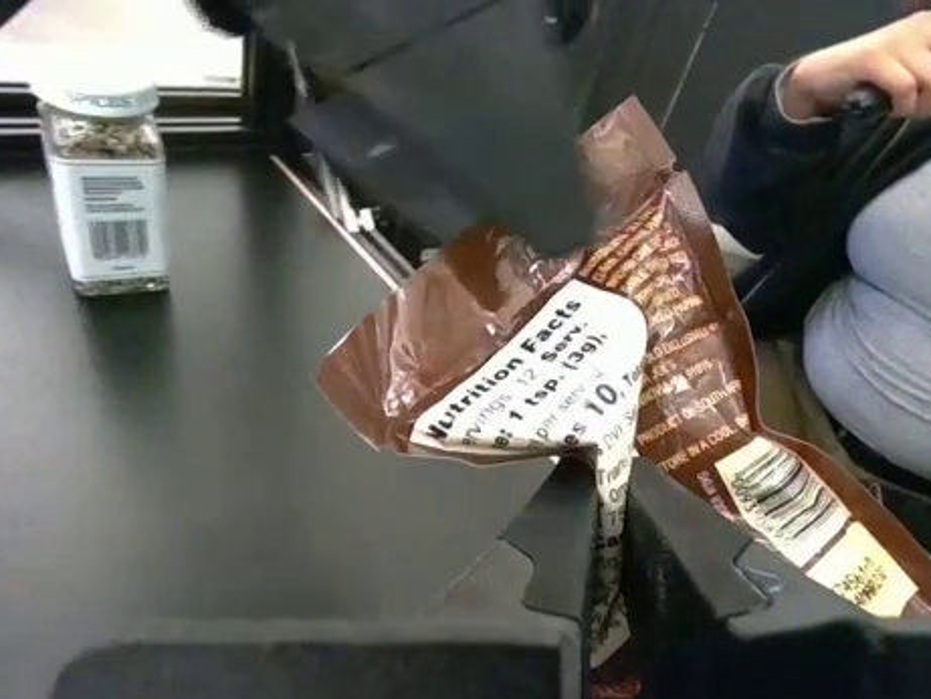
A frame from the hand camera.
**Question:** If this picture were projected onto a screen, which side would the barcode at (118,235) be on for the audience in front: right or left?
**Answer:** left

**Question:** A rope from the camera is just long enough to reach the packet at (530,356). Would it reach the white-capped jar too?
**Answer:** no

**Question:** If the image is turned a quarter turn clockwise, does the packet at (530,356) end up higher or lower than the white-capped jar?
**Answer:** lower

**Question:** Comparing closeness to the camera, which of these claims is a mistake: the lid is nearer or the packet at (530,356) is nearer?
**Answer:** the lid is nearer

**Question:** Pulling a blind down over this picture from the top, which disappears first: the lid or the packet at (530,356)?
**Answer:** the lid

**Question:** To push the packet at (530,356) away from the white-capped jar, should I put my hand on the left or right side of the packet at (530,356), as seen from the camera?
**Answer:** left

